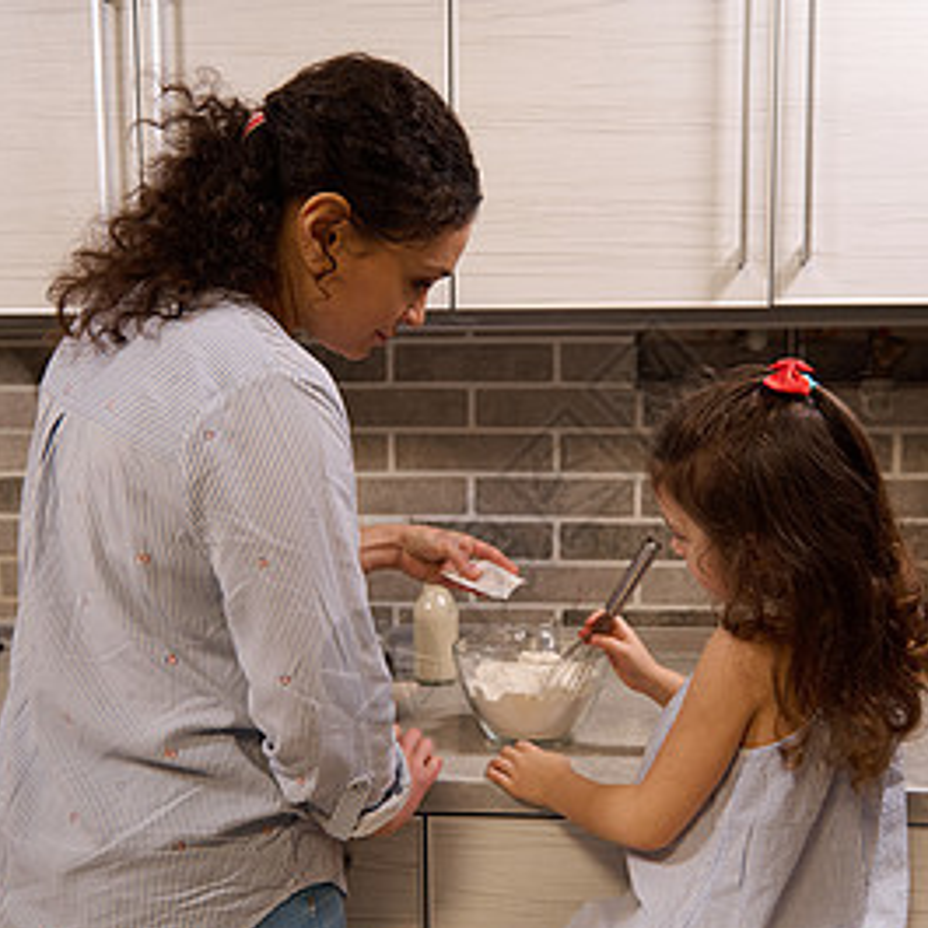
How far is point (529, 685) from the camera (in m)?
1.300
